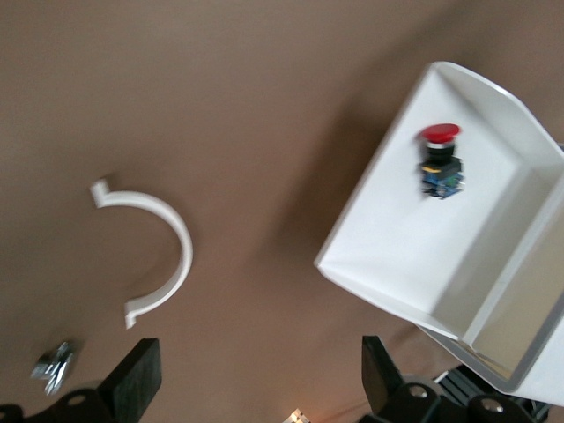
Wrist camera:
- point (109, 76) depth (from camera): 37 cm
- depth of the button: 38 cm
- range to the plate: not found
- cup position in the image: not in view
